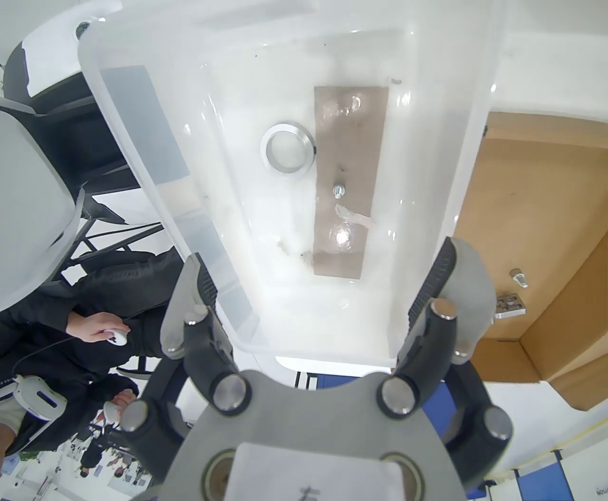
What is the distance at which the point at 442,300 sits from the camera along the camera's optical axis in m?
0.080

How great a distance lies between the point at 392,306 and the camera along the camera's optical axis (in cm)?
32.2

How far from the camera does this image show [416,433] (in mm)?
51

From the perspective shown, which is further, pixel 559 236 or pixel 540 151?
pixel 559 236

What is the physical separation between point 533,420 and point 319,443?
3.646 m

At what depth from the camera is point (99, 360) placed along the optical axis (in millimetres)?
750

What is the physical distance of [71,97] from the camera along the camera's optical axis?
0.501 metres

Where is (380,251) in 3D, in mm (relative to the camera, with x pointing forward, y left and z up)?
(275, -85, -16)

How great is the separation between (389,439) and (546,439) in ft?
14.769

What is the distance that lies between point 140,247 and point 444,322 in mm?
1245

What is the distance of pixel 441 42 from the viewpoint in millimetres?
157

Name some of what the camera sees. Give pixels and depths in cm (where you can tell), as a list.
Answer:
- clear plastic bin (427, 156)
- small bolt (339, 190): 23.1 cm
- small metal block (509, 303): 27.8 cm
- brown strip (350, 142): 20.7 cm
- metal ring (288, 147)

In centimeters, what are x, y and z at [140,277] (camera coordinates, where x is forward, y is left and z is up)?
(74.1, 57.3, -13.4)

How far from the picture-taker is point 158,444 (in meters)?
0.060

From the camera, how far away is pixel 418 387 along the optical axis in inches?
2.42

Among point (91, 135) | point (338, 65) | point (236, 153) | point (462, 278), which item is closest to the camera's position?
point (462, 278)

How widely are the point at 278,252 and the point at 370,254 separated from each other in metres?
0.115

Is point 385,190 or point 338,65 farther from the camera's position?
point 385,190
